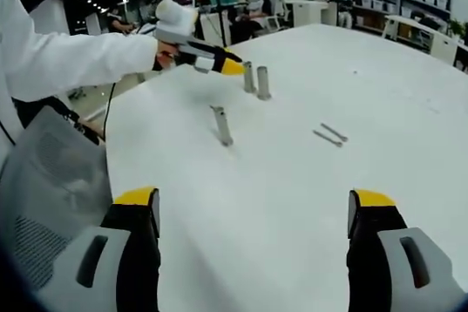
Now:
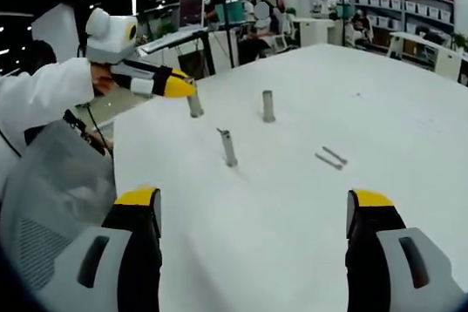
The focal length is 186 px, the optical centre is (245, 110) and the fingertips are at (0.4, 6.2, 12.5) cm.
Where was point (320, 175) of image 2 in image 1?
[318, 153]
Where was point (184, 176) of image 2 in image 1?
[177, 157]
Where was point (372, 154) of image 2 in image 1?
[371, 132]
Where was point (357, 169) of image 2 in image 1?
[358, 147]
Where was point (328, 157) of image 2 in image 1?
[327, 134]
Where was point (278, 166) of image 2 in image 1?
[275, 144]
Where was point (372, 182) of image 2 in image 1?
[372, 163]
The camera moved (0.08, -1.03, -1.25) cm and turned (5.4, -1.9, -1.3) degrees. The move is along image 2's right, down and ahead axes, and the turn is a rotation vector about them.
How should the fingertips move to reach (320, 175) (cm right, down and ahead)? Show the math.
Match in image 1: (318, 153)
Lens distortion: too large to triangulate
Depth by eye ≈ 24.6 cm
Right of the camera ≈ 11.0 cm
Down from the camera ≈ 9.5 cm
Offset = (right, down, depth) - fingertips = (11.0, 9.5, 24.6) - (0.4, 6.2, 12.5) = (10.6, 3.3, 12.1) cm
Is that point where the fingertips would close? no
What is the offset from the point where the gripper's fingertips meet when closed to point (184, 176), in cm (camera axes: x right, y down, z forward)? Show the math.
Match in image 1: (177, 157)
Lens distortion: small
Without the rotation = (177, 157) rotated by (-5.4, 1.9, 1.3) degrees = (181, 174)
Parallax in x = 181 - 184 = -3 px, too small to triangulate
Depth by eye ≈ 27.6 cm
Right of the camera ≈ -9.9 cm
Down from the camera ≈ 10.7 cm
Offset = (right, down, depth) - fingertips = (-9.9, 10.7, 27.6) - (0.4, 6.2, 12.5) = (-10.3, 4.5, 15.1) cm
Is that point where the fingertips would close? no
